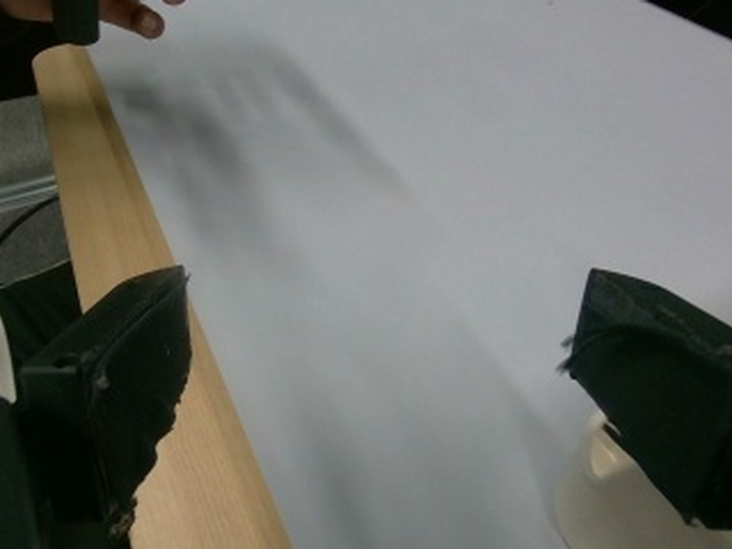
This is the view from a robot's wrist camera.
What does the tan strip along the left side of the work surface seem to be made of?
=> Wood or wood-look material
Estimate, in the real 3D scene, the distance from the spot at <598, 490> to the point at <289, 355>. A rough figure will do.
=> 5 inches
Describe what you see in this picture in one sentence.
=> Two dark, worn gripper jaws are open above a pale grey tabletop with a tan edge, with a cream-coloured object partly hidden under the right jaw and a person's fingers at the top left.
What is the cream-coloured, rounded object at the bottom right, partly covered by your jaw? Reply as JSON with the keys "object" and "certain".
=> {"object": "rounded cream-coloured container, possibly a cup or mug", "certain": false}
